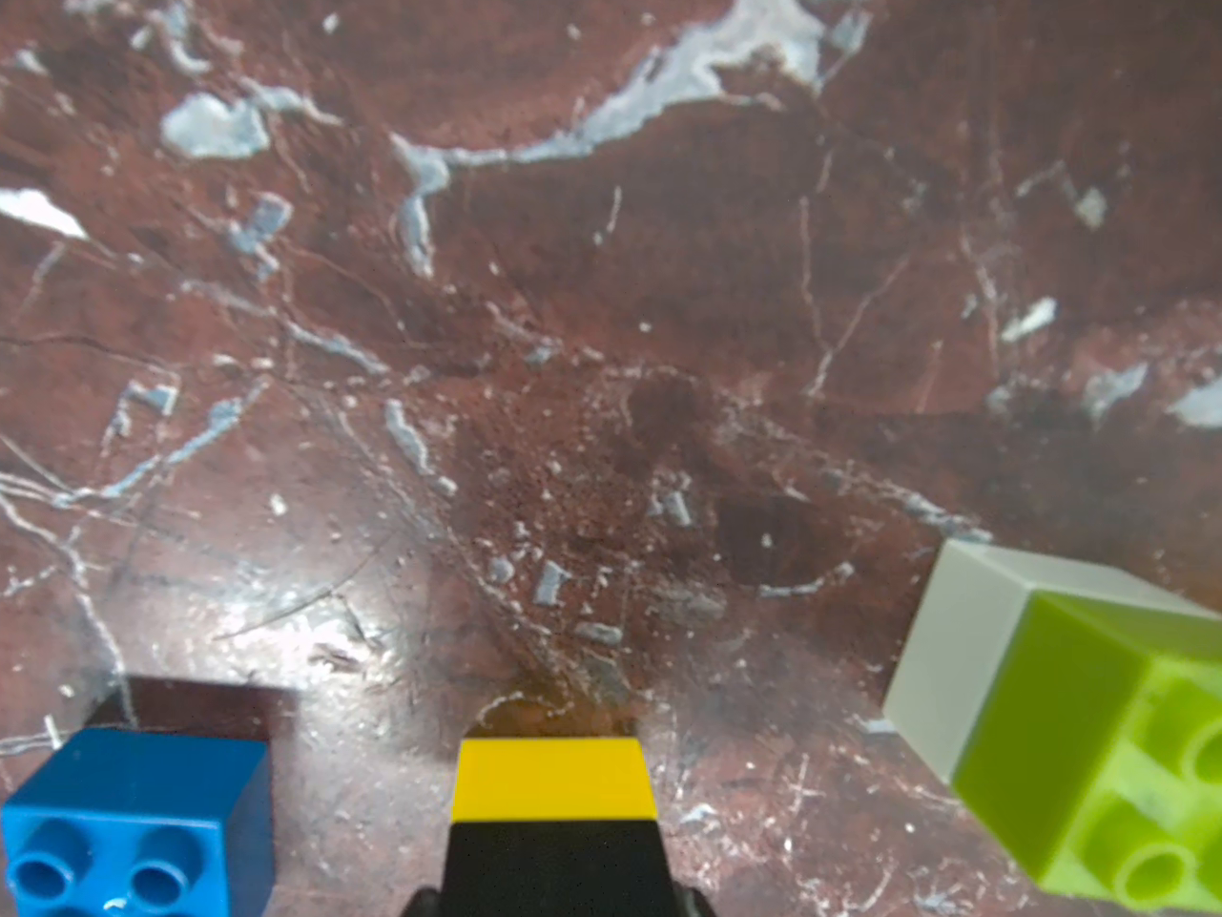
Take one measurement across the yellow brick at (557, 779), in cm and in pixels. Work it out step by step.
Physical size ~ 3.1 cm
Opposite edges: (456, 781), (649, 779)
Size in the image = sqrt((649 - 456)**2 + (781 - 779)**2) = 193 px
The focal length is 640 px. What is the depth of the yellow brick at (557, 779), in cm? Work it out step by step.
Distance = focal length * physical size / size in the image = 640 * 3.1 / 193 = 10.3 cm
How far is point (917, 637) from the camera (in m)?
0.110
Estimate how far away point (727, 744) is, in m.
0.118
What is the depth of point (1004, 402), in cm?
10.0
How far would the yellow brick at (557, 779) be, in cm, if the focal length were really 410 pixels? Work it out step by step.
Distance = focal length * physical size / size in the image = 410 * 3.1 / 193 = 6.6 cm
